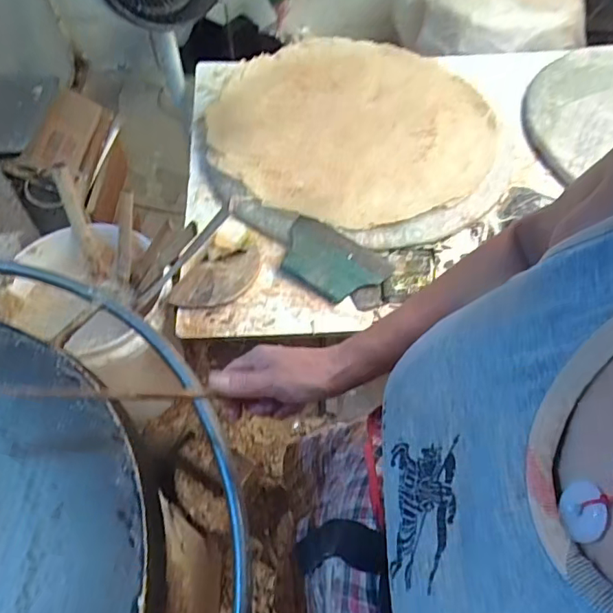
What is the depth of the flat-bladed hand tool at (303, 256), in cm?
91.7
